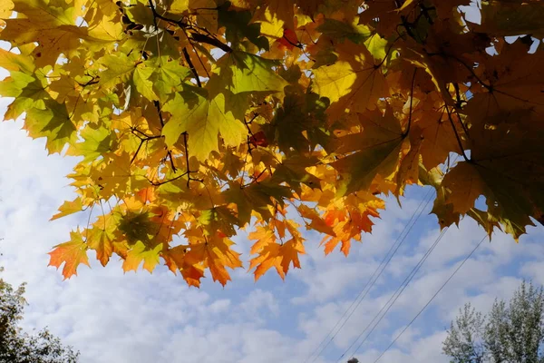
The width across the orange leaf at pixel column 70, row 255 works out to 0.090m.
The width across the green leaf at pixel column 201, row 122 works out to 0.119m.
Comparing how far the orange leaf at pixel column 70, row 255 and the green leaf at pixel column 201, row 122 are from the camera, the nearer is the green leaf.
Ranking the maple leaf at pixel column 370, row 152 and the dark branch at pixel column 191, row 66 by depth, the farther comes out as the dark branch.
